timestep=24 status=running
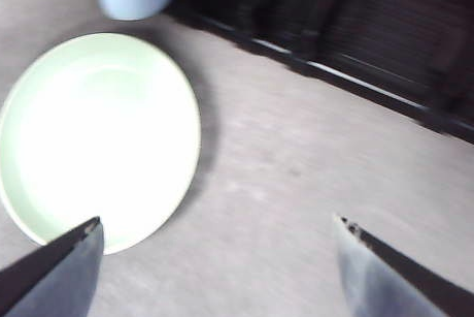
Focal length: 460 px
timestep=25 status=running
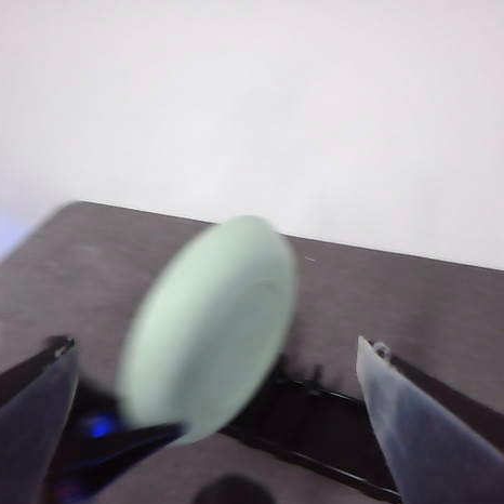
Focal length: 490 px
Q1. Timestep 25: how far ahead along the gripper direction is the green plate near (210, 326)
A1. ~0.203 meters

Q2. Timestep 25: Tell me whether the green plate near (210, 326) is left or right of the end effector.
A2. left

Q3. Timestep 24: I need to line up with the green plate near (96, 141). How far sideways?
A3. left 0.123 meters

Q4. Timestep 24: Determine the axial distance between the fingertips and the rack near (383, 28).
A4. ~0.274 meters

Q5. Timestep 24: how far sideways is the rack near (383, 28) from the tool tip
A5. right 0.130 meters

